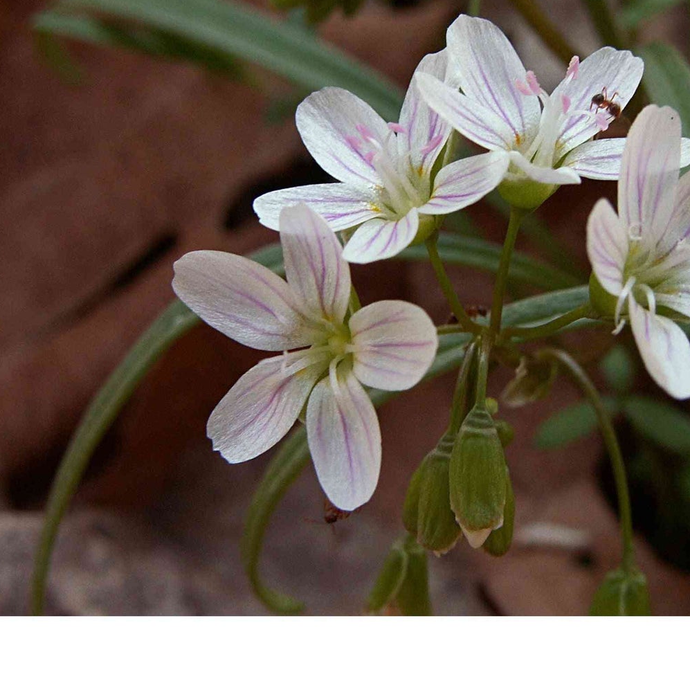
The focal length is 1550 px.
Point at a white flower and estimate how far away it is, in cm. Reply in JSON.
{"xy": [314, 355], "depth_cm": 8.5}
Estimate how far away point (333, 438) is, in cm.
8.2
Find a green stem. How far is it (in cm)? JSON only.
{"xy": [611, 449], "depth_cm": 9.8}
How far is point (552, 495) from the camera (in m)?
0.143
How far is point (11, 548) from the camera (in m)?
0.133
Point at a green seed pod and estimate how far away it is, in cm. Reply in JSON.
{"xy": [478, 476], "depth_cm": 8.3}
